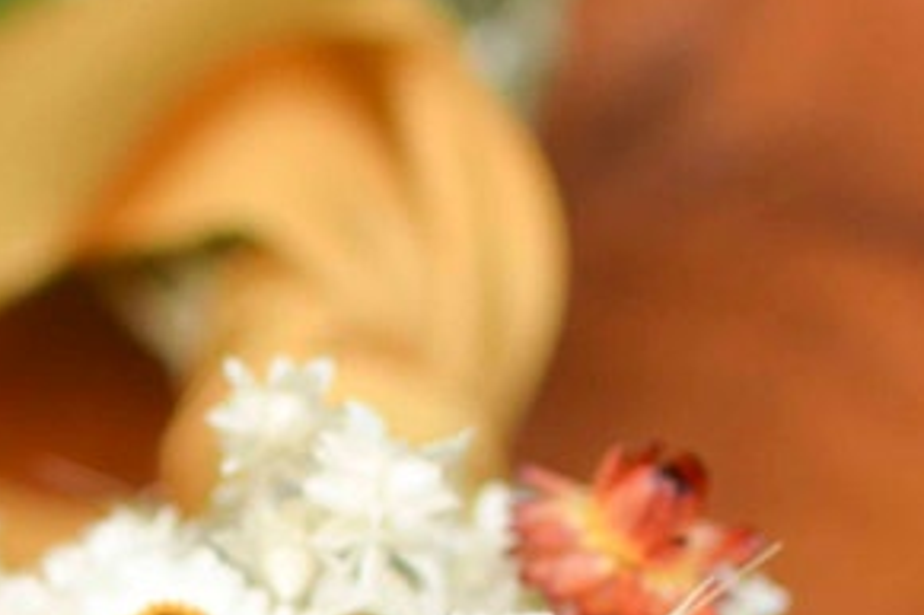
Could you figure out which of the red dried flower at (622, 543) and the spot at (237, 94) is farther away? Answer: The spot at (237, 94)
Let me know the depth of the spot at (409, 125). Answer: 0.899m
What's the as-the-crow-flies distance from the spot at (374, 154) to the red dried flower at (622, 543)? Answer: 0.197m
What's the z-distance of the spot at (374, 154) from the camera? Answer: 0.902m
